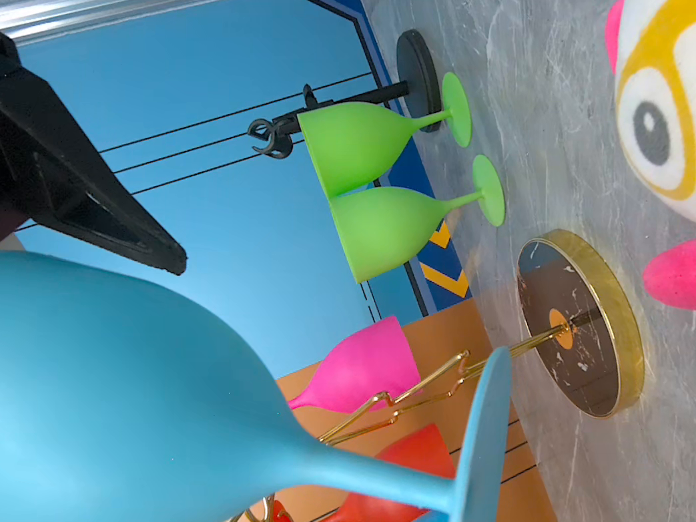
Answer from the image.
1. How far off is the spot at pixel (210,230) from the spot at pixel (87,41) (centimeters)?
33.1 centimetres
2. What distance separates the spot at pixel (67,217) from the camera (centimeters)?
22.8 centimetres
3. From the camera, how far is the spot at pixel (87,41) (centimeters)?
82.7 centimetres
